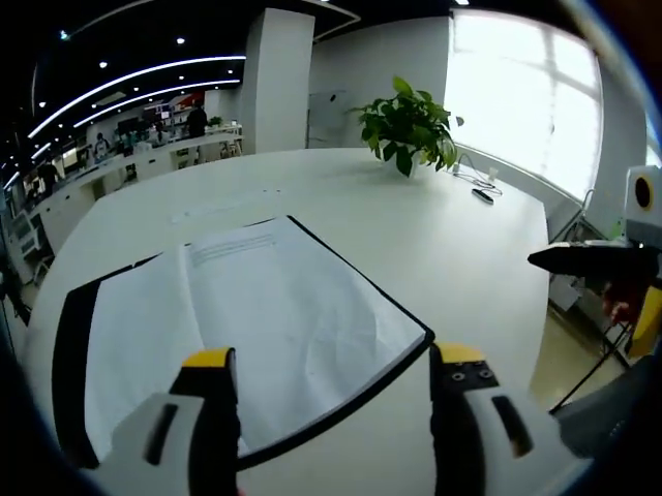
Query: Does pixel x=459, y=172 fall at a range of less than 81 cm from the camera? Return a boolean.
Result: False
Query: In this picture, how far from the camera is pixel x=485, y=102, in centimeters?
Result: 137.8 cm
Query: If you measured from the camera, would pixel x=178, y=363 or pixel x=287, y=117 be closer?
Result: Pixel x=178, y=363
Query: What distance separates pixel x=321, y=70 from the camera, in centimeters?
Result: 277.1 cm
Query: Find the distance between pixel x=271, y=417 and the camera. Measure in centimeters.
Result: 11.7 cm
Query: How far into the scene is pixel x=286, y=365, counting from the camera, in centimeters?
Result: 15.6 cm
